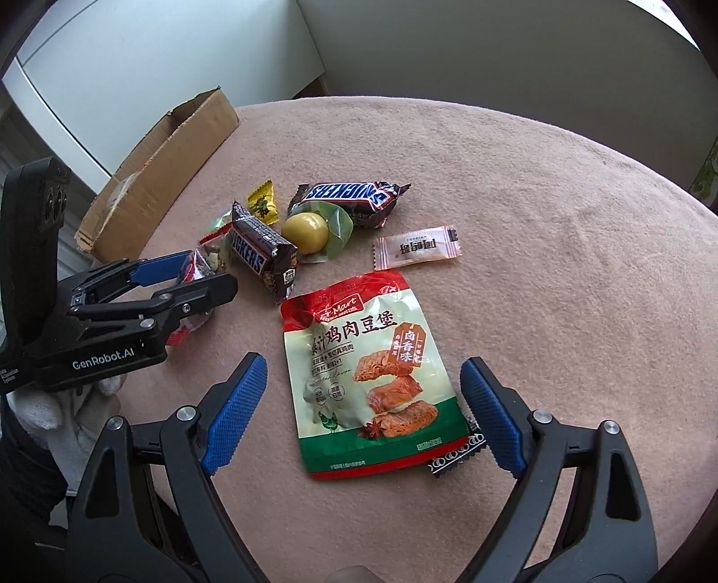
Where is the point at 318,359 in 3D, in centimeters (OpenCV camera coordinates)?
(-2.0, 3.8, 13.1)

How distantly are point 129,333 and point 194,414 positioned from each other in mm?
55

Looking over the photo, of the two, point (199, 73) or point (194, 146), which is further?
point (199, 73)

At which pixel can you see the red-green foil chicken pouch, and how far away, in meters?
(368, 372), 0.116 meters

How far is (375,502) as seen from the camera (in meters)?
0.100

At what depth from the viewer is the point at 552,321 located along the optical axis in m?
0.117

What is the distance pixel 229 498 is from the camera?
0.366ft

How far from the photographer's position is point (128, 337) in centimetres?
8.6

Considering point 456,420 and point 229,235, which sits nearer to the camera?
point 456,420

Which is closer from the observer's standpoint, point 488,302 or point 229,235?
point 488,302

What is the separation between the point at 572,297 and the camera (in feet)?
0.389

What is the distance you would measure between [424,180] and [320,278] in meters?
0.096

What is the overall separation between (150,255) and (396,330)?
0.864ft

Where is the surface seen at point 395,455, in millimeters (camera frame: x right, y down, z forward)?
(15, 75, 103)

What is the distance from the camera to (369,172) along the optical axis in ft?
0.631

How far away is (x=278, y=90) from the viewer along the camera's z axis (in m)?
0.547

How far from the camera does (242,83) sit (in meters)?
0.455

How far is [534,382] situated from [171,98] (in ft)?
2.060
